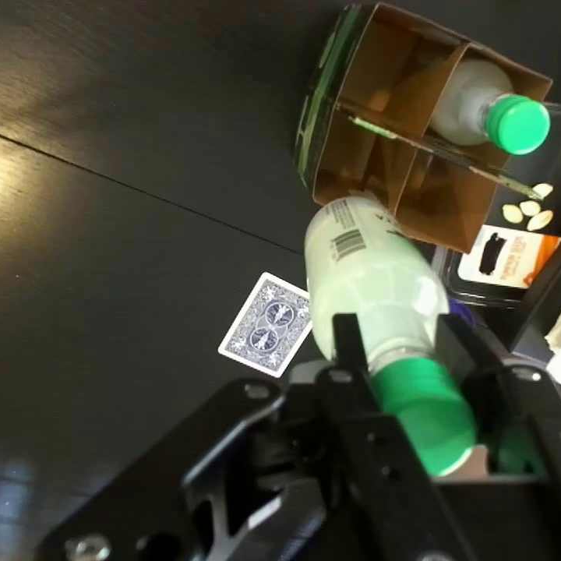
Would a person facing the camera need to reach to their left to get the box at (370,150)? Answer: Yes
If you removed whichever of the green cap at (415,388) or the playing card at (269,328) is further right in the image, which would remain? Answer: The playing card
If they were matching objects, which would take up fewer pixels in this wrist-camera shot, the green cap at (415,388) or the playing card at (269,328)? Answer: The playing card
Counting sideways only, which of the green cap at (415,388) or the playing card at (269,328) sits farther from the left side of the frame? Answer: The green cap
